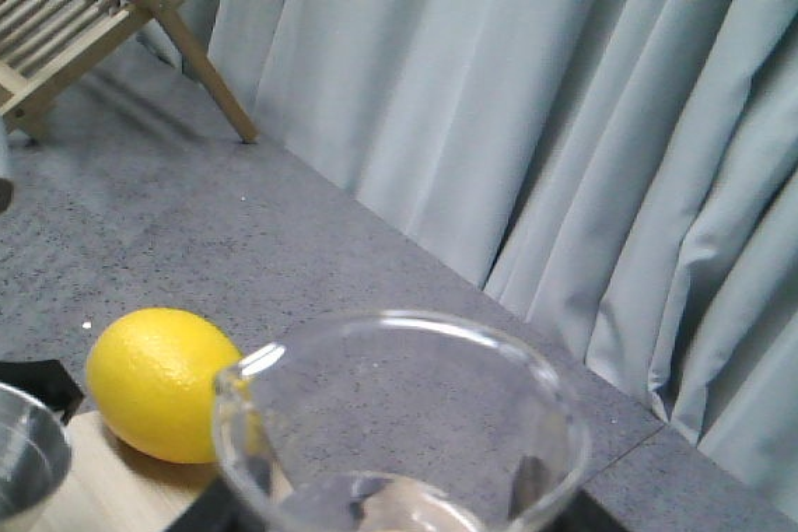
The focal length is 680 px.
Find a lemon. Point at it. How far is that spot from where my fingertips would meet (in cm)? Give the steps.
Where the fingertips would meet: pixel (403, 507), depth ≈ 11.7 cm
Lemon: pixel (164, 381), depth ≈ 29.5 cm
Ahead = object depth - fingertip depth = 29.5 - 11.7 = 17.8 cm
Right of the fingertips ≈ -10.2 cm
Down from the fingertips ≈ -0.6 cm
Distance = sqrt(ahead^2 + right^2 + down^2) = sqrt(17.8^2 + (-10.2)^2 + (-0.6)^2) = 20.5 cm
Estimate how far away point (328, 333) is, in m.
0.113
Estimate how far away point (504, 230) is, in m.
0.651
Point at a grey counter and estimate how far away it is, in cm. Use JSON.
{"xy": [227, 223], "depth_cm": 59.9}
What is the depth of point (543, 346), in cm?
60.3
